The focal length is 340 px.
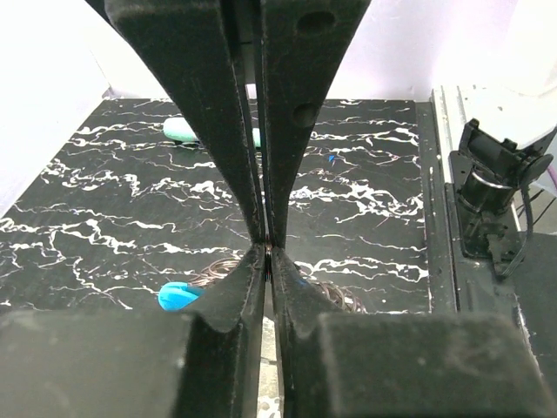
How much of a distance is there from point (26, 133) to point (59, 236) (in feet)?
0.801

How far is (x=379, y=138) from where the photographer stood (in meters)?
0.602

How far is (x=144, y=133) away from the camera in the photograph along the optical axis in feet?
2.303

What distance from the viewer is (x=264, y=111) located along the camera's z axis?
0.320 ft

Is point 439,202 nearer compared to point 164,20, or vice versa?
point 164,20

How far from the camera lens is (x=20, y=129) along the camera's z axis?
632 millimetres

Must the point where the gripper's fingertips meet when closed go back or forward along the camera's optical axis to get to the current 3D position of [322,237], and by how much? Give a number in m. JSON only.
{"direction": "forward", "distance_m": 0.337}

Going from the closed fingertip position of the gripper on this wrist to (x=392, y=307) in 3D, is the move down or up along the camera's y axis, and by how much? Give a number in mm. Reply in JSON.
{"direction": "down", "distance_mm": 98}

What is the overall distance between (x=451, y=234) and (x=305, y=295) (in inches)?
17.52

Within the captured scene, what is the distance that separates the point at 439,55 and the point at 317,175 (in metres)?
0.329

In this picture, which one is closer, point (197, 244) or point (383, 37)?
point (197, 244)

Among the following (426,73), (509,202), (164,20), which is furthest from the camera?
(426,73)

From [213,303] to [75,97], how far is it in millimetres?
833

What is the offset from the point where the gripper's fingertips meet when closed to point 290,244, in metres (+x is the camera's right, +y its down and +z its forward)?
(0.028, 0.028, 0.337)

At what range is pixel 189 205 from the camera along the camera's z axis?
558 millimetres

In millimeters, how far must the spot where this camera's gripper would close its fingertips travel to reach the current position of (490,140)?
353

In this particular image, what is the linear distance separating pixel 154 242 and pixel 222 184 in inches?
5.75

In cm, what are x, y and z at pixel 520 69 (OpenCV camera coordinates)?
(23.0, -13.2, 31.1)

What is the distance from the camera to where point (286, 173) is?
11.9 centimetres

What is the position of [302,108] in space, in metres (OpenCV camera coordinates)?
(0.009, -0.029, 0.097)

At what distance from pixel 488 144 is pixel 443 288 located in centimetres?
17.9

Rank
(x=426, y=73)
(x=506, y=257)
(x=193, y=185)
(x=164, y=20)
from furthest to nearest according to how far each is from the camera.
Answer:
(x=426, y=73) → (x=193, y=185) → (x=506, y=257) → (x=164, y=20)

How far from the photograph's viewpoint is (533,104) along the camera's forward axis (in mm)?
329

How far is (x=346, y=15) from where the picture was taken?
6.9 centimetres

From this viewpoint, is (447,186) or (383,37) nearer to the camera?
(447,186)

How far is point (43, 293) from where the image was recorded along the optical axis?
48.7 centimetres

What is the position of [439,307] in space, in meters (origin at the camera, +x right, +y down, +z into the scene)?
(0.201, 0.116, 0.408)
